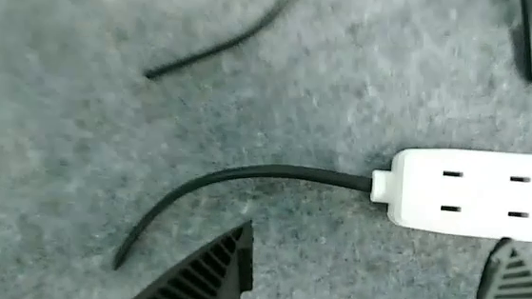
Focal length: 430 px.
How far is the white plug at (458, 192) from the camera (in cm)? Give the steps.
Physical size ≈ 2.9 cm
Endpoints: (456, 234), (462, 149)
Size in the image = √((462 - 456)² + (234 - 149)²) = 85 px
Depth = focal length × physical size / size in the image = 430 × 2.9 / 85 = 14.7 cm
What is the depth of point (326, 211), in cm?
17.0
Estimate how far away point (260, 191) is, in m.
0.173
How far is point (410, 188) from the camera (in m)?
0.150
